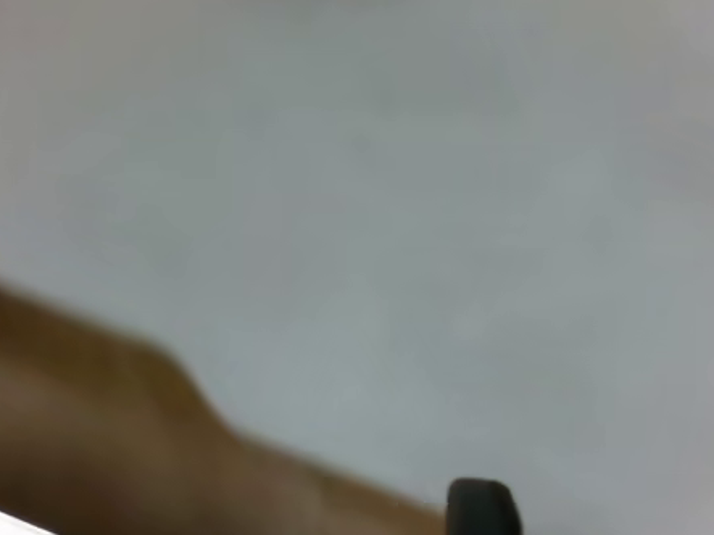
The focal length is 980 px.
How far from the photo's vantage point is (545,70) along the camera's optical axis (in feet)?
1.702

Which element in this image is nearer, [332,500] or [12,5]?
[332,500]

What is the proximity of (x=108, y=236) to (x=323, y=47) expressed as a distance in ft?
0.492

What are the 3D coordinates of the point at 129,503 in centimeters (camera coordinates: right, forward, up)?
(-10.9, 46.9, -11.3)

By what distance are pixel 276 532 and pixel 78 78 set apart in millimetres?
256

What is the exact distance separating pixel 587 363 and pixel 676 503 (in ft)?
0.252

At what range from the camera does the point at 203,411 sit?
0.479 m

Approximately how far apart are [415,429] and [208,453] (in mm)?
101

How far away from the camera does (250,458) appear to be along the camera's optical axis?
473mm

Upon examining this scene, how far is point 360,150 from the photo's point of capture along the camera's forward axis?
0.509m

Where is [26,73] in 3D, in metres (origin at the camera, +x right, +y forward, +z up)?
(-0.174, 0.518, 0.102)

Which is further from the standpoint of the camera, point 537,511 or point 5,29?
point 5,29

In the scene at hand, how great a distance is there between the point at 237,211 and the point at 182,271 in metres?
0.041

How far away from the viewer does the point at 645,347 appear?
0.487m

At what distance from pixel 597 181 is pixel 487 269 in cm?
7.3

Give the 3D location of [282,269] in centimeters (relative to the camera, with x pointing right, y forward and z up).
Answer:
(-3.8, 49.5, -0.1)

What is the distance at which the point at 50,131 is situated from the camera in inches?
20.12

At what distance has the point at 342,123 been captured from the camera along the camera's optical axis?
1.682 ft

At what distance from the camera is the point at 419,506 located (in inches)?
18.43

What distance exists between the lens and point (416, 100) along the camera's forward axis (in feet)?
1.691
